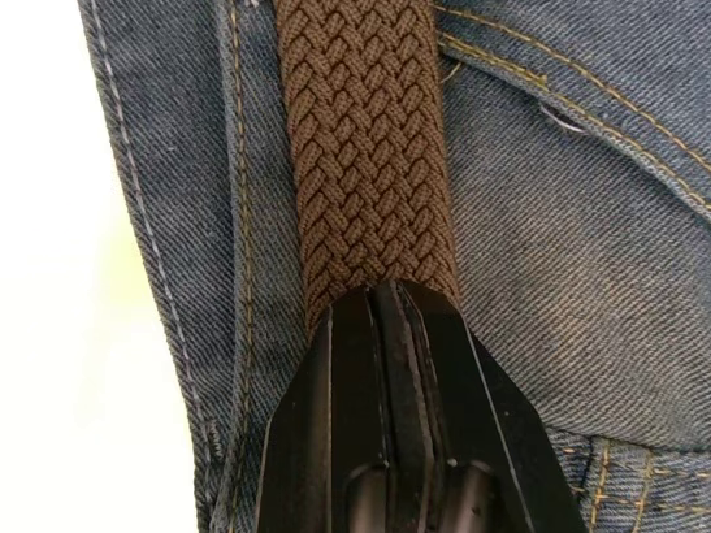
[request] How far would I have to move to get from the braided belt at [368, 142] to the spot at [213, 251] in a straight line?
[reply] 0.034 m or so.
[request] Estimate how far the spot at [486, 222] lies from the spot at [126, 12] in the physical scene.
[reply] I'd say 0.074 m.
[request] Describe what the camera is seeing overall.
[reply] A brown woven strap that looks like a belt lies on blue denim clothing with visible stitched seams. Dark gripper fingers reach in from the bottom and meet the end of the strap. The background at the left is bright white.
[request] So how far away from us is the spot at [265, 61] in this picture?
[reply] Roughly 0.085 m.
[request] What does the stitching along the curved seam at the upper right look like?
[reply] It is two roughly parallel lines of golden-tan thread.
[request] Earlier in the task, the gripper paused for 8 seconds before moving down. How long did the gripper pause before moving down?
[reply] 8 seconds
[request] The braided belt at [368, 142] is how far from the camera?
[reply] I'd say 0.088 m.
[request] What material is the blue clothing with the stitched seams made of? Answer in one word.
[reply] Denim
